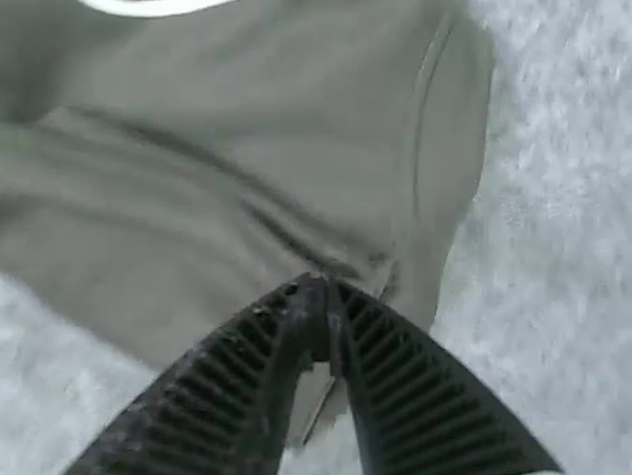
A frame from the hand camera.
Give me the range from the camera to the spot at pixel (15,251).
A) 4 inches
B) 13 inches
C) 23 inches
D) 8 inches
D) 8 inches
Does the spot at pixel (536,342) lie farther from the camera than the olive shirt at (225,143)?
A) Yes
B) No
A) Yes
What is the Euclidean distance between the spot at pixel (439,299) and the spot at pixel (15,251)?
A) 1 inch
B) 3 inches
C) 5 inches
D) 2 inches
C) 5 inches
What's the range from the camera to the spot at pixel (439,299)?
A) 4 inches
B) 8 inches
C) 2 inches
B) 8 inches
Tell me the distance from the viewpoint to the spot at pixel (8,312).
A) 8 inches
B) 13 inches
A) 8 inches
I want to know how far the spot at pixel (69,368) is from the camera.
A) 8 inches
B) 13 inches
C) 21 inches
A) 8 inches
